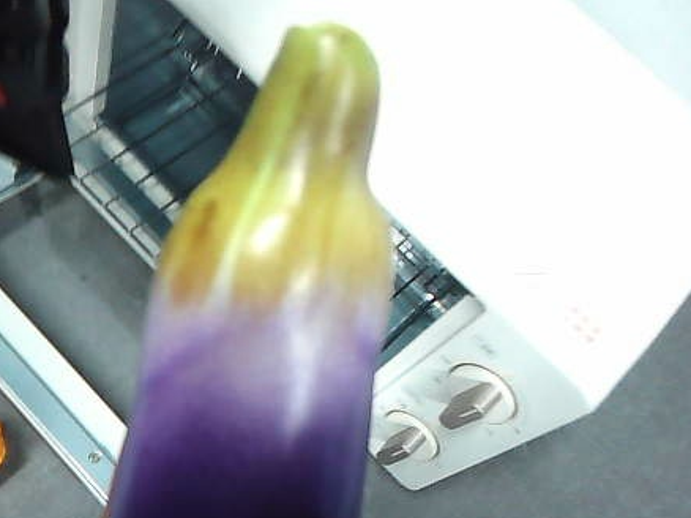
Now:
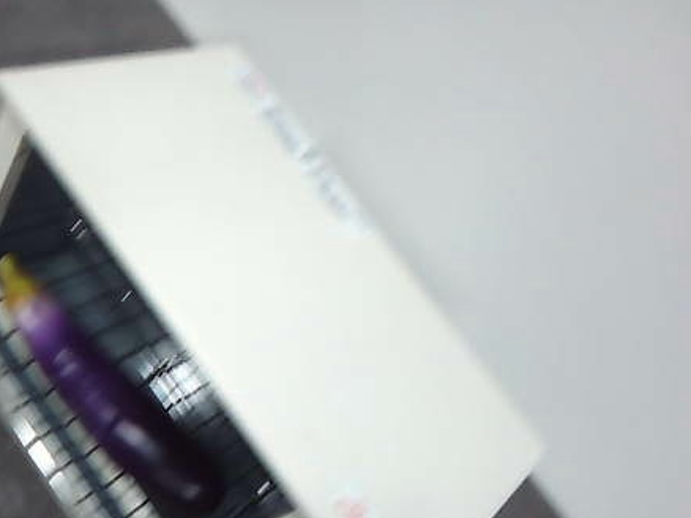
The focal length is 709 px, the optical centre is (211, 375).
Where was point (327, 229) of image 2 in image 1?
out of view
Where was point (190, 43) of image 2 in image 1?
out of view
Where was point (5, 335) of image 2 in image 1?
[137, 183]
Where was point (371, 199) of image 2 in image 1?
out of view
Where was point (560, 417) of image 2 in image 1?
out of view
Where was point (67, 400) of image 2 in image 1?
hidden
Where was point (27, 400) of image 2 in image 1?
hidden
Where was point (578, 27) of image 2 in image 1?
out of view
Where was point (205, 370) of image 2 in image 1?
hidden
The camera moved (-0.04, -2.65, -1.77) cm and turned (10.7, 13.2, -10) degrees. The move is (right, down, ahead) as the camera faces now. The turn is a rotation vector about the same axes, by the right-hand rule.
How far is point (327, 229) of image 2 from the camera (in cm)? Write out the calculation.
In image 1: out of view, so can't triangulate
Estimated depth ≈ 46.6 cm
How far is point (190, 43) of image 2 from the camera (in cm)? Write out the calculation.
In image 1: out of view, so can't triangulate
Estimated depth ≈ 86.3 cm
